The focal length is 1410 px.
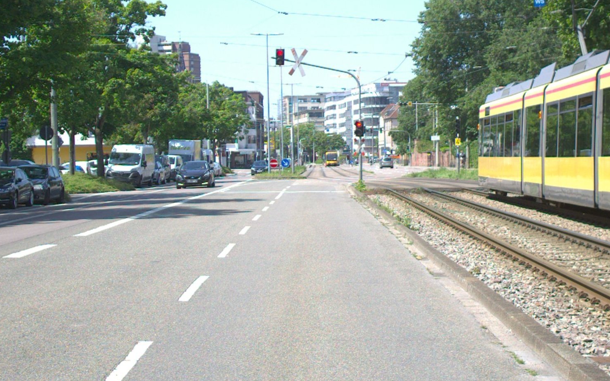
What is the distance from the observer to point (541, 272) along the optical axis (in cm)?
1771

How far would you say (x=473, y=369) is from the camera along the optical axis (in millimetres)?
9954

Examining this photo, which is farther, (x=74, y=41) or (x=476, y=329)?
(x=74, y=41)

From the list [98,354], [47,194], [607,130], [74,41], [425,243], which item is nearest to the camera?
[98,354]

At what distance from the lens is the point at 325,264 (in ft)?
62.5

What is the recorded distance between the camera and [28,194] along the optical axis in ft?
156

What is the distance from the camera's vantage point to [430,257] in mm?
20277

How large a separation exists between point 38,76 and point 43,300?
41.2 meters

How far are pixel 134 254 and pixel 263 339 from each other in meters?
9.61

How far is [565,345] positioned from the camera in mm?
10318

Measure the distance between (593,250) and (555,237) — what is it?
3.48 m

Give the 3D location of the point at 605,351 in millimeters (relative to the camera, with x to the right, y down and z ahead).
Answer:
(2217, 1180, 10383)

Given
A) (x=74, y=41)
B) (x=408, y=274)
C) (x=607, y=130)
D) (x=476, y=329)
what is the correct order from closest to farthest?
(x=476, y=329) < (x=408, y=274) < (x=607, y=130) < (x=74, y=41)

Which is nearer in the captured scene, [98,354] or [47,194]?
[98,354]

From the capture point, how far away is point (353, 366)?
10.1 metres

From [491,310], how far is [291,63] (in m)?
50.7

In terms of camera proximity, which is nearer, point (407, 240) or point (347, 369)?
point (347, 369)

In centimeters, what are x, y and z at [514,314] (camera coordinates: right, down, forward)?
(187, 110, 1257)

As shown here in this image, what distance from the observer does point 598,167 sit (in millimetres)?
27787

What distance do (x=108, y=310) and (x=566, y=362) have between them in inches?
209

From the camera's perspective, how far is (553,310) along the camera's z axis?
12.9 metres

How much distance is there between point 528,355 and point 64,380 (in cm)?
353

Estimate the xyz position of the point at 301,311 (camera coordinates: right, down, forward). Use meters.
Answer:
(-0.03, 1.15, 13.47)
